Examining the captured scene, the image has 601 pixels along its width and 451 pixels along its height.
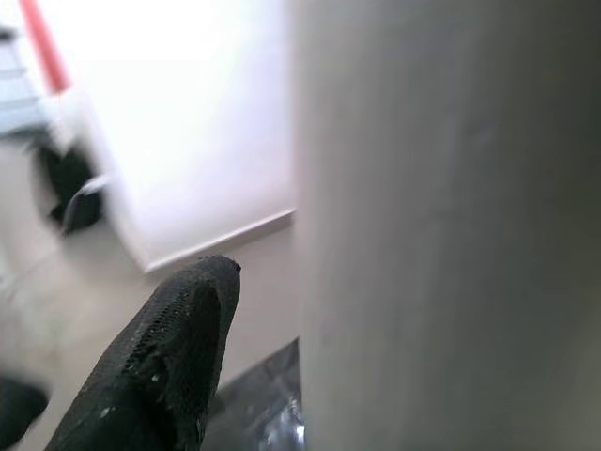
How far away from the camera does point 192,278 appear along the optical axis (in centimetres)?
8.3

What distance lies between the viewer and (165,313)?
72 mm

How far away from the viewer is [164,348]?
6.7cm

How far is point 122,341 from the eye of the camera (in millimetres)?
68

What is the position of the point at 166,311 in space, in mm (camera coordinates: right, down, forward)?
(-26, 17, 73)

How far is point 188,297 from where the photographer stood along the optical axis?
0.254ft

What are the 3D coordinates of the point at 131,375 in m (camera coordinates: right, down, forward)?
(-0.028, 0.025, 0.063)

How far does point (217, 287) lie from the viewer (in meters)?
0.084

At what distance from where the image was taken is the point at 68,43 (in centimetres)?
84.1

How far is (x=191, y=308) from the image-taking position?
2.98 inches

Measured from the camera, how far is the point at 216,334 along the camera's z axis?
0.080 meters

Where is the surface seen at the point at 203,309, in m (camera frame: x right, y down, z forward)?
(-0.020, 0.017, 0.078)
